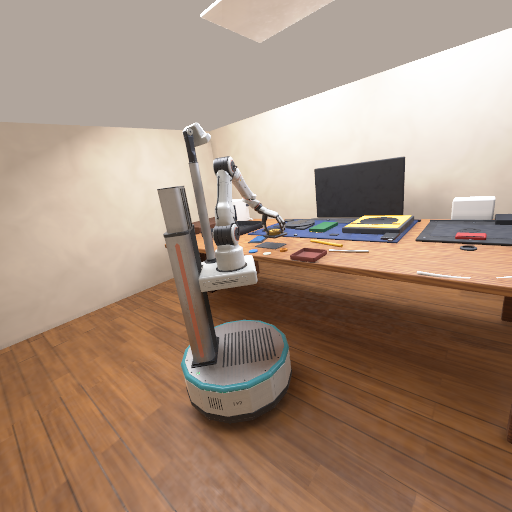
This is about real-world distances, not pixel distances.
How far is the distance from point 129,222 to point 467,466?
3.422 meters

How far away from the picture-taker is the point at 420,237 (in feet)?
5.055

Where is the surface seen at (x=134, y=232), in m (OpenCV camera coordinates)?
(-1.504, -0.291, 3.205)

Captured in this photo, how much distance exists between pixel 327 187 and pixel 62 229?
2698 millimetres

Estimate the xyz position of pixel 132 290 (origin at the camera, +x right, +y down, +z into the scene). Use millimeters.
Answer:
(-1553, 434, 3255)

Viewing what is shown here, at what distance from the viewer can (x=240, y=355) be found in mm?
1464

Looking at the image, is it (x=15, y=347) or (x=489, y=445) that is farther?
(x=15, y=347)

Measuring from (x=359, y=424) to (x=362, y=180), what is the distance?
71.78 inches

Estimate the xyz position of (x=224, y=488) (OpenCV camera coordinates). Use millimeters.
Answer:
(-130, 963, 1072)

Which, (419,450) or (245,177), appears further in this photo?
(245,177)

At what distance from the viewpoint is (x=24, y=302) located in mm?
2483

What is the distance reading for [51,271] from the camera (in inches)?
103.04

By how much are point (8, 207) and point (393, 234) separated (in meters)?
3.196

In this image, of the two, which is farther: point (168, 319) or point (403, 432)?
point (168, 319)

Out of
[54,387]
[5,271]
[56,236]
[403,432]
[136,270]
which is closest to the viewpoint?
[403,432]

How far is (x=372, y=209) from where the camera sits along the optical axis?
2265 millimetres

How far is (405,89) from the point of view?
2.245 m

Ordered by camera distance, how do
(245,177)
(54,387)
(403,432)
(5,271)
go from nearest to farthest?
(403,432) < (54,387) < (5,271) < (245,177)

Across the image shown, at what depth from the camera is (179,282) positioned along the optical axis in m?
1.284

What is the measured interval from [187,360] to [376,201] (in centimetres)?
193.0

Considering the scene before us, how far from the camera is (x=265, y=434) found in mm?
1272

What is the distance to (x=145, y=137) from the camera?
3.197 meters

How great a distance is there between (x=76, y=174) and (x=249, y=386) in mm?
2769
